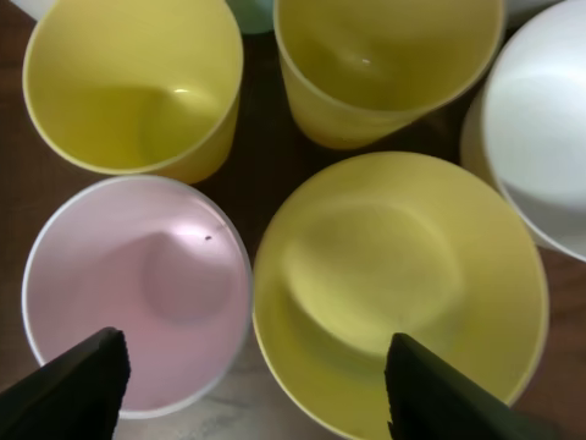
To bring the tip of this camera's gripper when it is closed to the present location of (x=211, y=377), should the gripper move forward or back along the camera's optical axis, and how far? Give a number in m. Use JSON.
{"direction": "forward", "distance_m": 0.029}

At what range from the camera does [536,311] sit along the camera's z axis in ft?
0.569

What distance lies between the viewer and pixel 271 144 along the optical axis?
8.52 inches

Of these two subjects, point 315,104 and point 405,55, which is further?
point 405,55

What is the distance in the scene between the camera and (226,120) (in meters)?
0.136

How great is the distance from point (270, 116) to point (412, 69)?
75mm

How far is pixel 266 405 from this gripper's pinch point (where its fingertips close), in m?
0.124

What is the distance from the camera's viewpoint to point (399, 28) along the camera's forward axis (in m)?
0.189

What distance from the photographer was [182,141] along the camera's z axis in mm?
211

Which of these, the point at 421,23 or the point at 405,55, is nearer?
the point at 421,23

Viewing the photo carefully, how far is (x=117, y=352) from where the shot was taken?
0.280 ft

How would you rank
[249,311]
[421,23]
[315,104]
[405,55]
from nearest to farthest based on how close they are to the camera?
[249,311] → [315,104] → [421,23] → [405,55]

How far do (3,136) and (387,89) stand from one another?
21.6 centimetres

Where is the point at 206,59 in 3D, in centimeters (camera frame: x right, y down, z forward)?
(-3.8, -7.1, 17.0)

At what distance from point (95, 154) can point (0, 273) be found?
4.32 inches

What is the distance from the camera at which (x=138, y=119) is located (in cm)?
20.7

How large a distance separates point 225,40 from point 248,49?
3.25 inches

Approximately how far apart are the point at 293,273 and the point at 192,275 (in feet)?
0.175

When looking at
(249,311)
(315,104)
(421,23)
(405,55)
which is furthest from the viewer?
(405,55)

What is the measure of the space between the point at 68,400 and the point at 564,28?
233 mm

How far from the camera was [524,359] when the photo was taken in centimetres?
17.2

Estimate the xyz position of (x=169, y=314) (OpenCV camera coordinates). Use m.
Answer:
(-0.065, 0.050, 0.202)

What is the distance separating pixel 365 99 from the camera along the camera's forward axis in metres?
0.220

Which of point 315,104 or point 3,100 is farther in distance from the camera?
point 3,100

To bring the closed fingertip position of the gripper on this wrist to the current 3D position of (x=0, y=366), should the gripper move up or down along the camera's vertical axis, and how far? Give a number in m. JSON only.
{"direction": "down", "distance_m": 0.044}

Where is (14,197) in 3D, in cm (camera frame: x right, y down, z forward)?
(-15.6, -1.3, 20.5)

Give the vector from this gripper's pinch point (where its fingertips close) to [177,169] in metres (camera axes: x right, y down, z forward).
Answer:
(-0.032, -0.053, 0.048)
